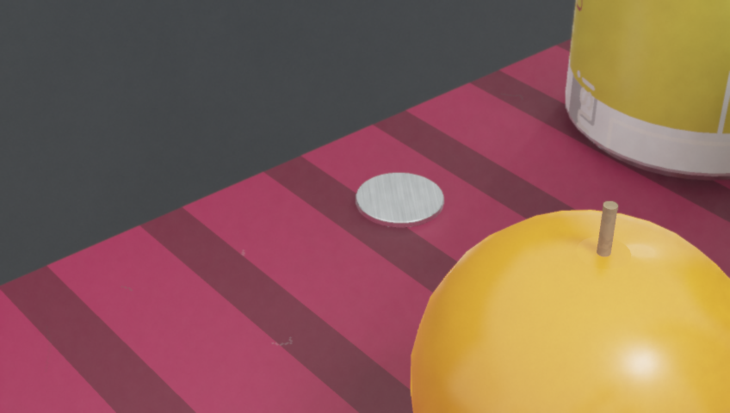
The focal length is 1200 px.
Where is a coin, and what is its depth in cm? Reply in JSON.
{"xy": [399, 200], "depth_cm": 32.9}
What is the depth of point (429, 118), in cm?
36.9
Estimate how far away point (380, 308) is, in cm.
29.5
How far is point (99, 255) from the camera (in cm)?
31.2
